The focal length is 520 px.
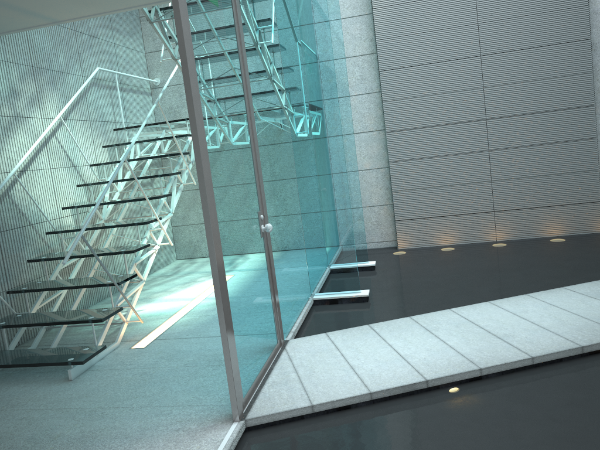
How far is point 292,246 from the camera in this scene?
3.53 m

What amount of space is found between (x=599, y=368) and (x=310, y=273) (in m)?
2.03

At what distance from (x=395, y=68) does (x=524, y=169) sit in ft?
5.34

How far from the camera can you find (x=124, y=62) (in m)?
5.47

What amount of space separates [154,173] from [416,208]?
292 cm

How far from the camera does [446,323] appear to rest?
304 cm

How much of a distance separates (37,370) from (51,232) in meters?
1.12

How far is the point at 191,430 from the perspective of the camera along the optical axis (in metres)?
2.18

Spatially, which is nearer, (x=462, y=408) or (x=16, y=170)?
(x=462, y=408)

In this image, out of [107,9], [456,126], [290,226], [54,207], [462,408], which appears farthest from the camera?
[456,126]

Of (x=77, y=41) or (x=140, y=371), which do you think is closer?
(x=140, y=371)

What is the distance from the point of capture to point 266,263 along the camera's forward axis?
9.45 feet

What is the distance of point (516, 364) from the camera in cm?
245

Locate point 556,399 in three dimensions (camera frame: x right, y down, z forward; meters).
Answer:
(1.08, 0.81, 2.18)

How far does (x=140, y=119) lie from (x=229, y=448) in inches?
173

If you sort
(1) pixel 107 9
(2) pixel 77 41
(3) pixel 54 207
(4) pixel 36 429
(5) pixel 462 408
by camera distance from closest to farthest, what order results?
(5) pixel 462 408
(4) pixel 36 429
(1) pixel 107 9
(3) pixel 54 207
(2) pixel 77 41

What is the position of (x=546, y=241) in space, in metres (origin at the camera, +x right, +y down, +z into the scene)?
(2.40, 0.33, 5.05)

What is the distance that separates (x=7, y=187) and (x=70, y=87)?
48.3 inches

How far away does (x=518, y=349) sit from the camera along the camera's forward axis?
2.57 metres

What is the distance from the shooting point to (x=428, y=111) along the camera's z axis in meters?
5.26

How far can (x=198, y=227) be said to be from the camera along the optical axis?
6.09 m

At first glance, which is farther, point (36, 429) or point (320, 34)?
point (320, 34)

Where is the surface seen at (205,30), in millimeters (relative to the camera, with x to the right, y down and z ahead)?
(-421, -786, 2309)
